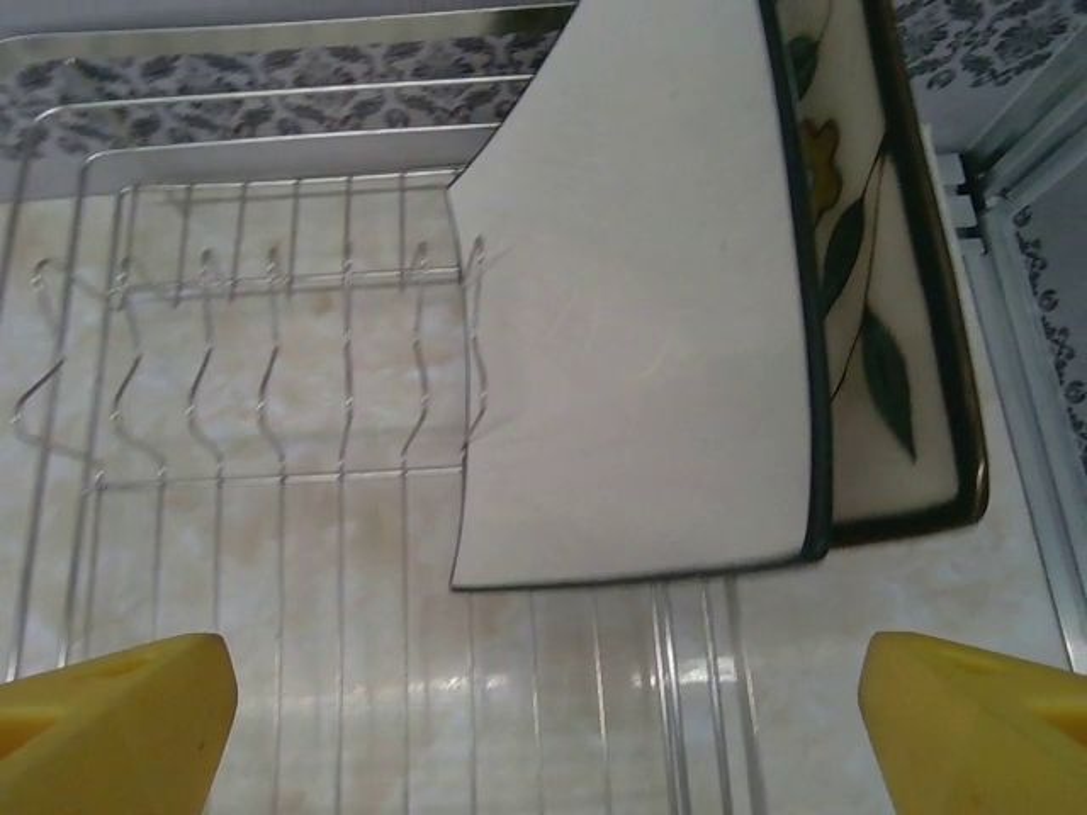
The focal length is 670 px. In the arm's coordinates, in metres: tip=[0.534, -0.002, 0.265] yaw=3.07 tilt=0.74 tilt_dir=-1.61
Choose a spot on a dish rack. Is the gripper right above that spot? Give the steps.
Dish rack: pixel (243, 360)
Where the gripper would land: (561, 630)
Error right in the image ≈ -0.177 m
Error up in the image ≈ 0.145 m
Image right, in the arm's axes = (cos(yaw), sin(yaw)) = (cos(3.07), sin(3.07)) = (-0.997, 0.072)
Image up, in the arm's axes = (-sin(yaw), cos(yaw)) = (-0.072, -0.997)
Move = error right × image right + error up × image up = -0.177 × (-0.997, 0.072) + 0.145 × (-0.072, -0.997) = (0.166, -0.157) m
Target = tip + move = (0.534, -0.002) + (0.166, -0.157) = (0.700, -0.159) m
Length of the move = √(0.166² + (-0.157)²) = 0.228 m
Lined up (within 0.02 m)? 0.228 ≥ 0.02, so no
